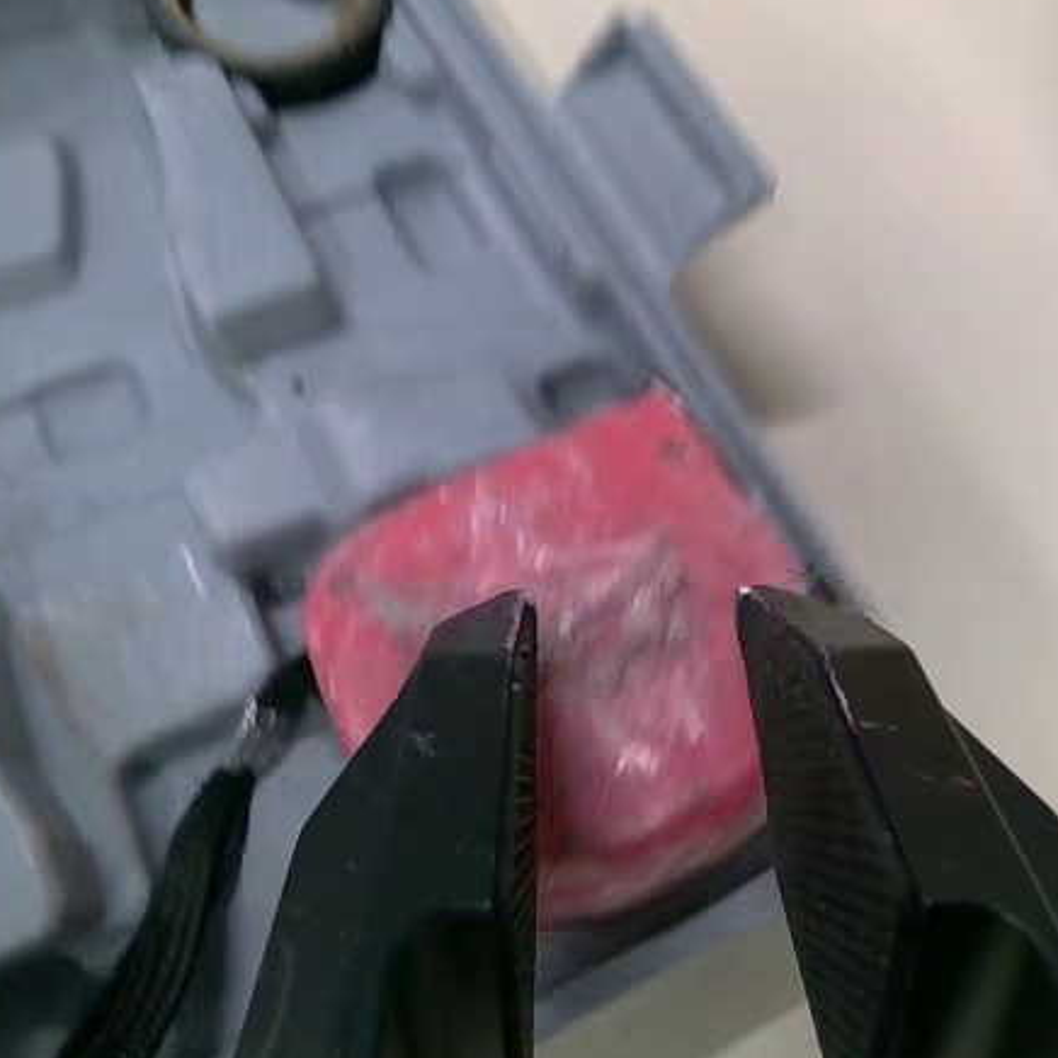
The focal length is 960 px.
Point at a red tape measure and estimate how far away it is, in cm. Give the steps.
Location: (581, 605)
Edges: (465, 473), (695, 873)
Apparent size = sqrt((695 - 465)**2 + (873 - 473)**2) = 461 px
Physical size ~ 5.6 cm
Distance = focal length * physical size / apparent size = 960 * 5.6 / 461 = 11.7 cm
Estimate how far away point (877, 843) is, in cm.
6.2
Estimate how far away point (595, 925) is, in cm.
10.3
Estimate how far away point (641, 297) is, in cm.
14.6
